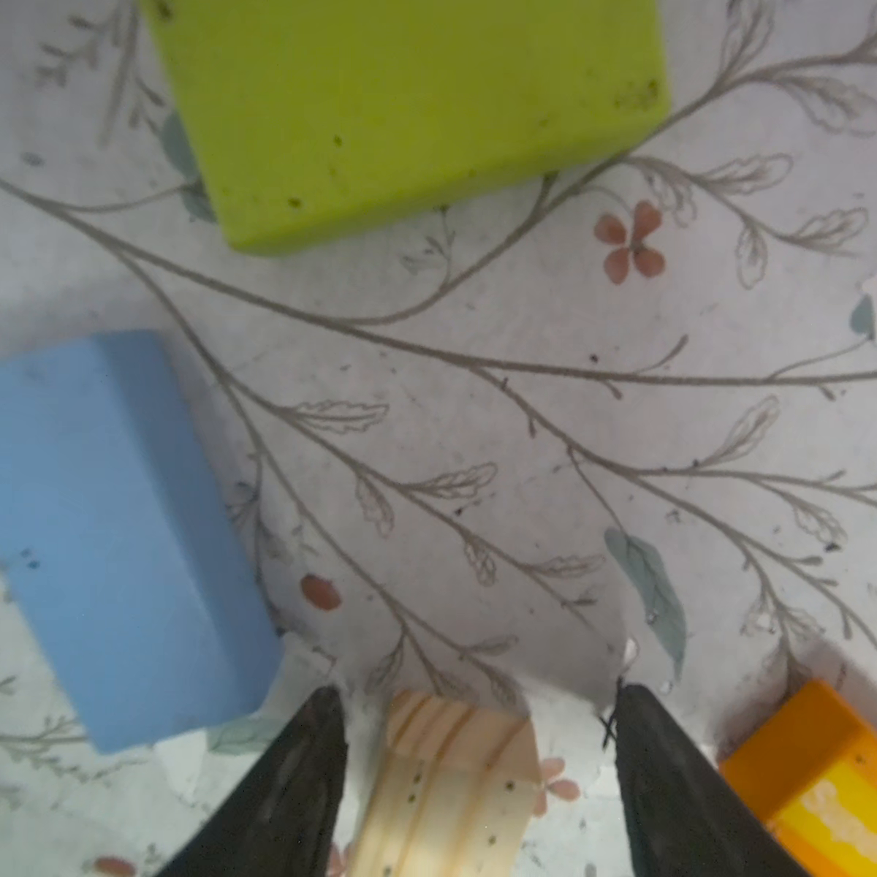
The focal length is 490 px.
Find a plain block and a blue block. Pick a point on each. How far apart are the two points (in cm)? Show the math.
Plain block: pixel (455, 775), depth ~ 8.3 cm
Blue block: pixel (90, 532), depth ~ 7.3 cm
Difference across the image ~ 6.7 cm
Depth difference = 8.3 - 7.3 = 1.0 cm
Total distance = sqrt(difference across the image**2 + depth difference**2) = sqrt(6.7**2 + 1.0**2) = 6.8 cm
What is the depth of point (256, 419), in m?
0.085
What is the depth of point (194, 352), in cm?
8.2
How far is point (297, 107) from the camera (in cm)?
6.1
